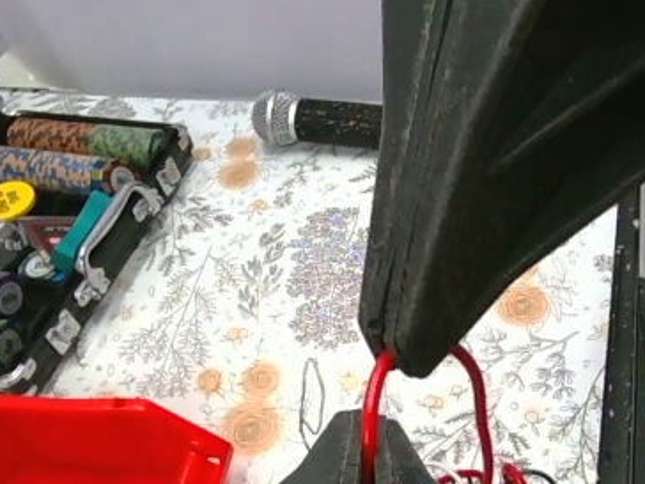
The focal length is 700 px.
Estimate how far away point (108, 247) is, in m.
0.564
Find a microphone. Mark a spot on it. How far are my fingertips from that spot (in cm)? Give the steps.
Where the fingertips would meet: at (369, 432), depth ≈ 14.9 cm
Microphone: at (321, 119), depth ≈ 63.6 cm
Forward = object depth - fingertip depth = 63.6 - 14.9 = 48.7 cm
Right of the fingertips ≈ -4.8 cm
Down from the fingertips ≈ -22.8 cm
Total distance = √(forward² + right² + down²) = √(48.7² + (-4.8)² + (-22.8)²) = 54.0 cm
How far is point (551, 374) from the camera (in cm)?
48.6
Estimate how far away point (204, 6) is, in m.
0.699
